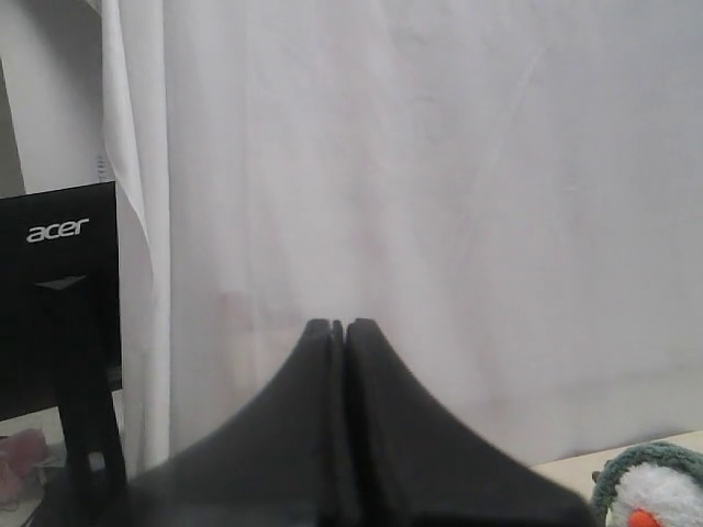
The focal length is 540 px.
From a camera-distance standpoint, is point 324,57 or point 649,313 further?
point 649,313

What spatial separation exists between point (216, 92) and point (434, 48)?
13.22 inches

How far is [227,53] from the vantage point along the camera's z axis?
2.552 feet

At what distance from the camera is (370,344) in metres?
0.102

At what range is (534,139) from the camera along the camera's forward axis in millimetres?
866

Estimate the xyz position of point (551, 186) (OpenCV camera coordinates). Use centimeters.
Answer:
(32.6, -8.5, 87.5)

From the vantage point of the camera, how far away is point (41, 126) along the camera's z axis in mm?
1414

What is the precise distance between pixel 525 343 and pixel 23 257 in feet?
2.740

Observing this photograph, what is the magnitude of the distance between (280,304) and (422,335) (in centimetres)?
23.4

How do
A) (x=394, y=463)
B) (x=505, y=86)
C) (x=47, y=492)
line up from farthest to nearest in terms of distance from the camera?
(x=47, y=492) > (x=505, y=86) > (x=394, y=463)

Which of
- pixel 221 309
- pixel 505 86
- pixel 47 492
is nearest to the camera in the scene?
pixel 221 309

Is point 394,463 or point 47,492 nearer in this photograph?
point 394,463

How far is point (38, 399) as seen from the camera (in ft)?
2.914

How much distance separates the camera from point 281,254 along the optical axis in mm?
798

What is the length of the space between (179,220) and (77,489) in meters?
0.493

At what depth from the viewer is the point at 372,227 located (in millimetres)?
832

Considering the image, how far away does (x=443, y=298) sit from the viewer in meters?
0.862

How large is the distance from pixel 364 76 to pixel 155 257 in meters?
0.403

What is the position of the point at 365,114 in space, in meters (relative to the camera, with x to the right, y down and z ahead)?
(0.024, -0.189, 0.823)

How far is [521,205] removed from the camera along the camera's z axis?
2.854 feet

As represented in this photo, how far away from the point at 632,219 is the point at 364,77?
0.498 metres

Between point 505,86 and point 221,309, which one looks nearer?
point 221,309

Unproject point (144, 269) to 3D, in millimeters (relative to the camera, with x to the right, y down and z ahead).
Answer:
(-278, 42, 736)
